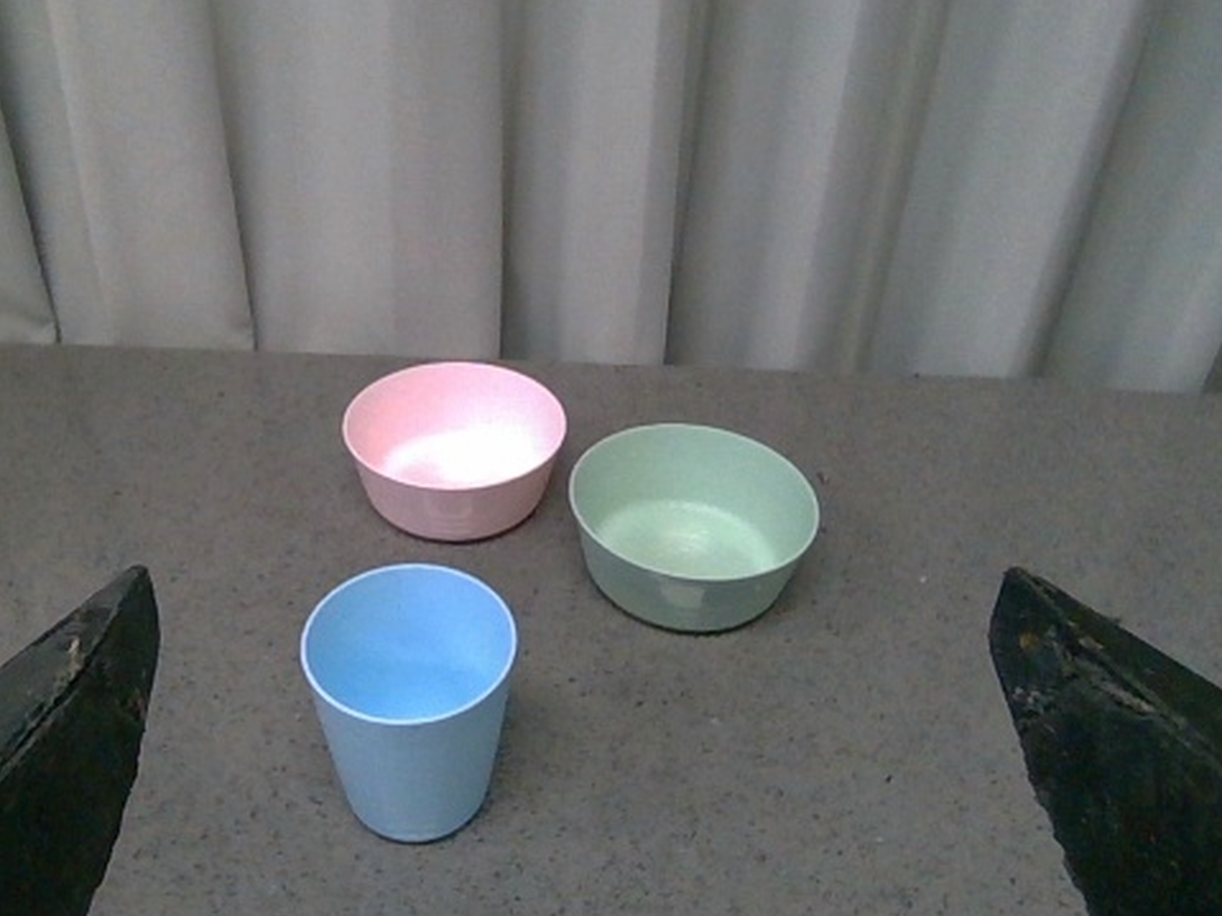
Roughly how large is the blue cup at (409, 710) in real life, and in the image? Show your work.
Real span ≈ 10.1 cm
Edges: (409, 565), (409, 840)
Apparent span = 840 - 565 = 275 px
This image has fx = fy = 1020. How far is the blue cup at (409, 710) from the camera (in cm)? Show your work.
Distance = focal length · real span / apparent span = 1020 · 10.1 / 275 = 37.5 cm
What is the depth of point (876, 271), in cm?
70.3
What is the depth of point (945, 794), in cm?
40.4
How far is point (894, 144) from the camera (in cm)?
65.1
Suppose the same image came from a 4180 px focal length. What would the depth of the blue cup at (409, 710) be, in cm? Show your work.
Distance = focal length · real span / apparent span = 4180 · 10.1 / 275 = 153.5 cm
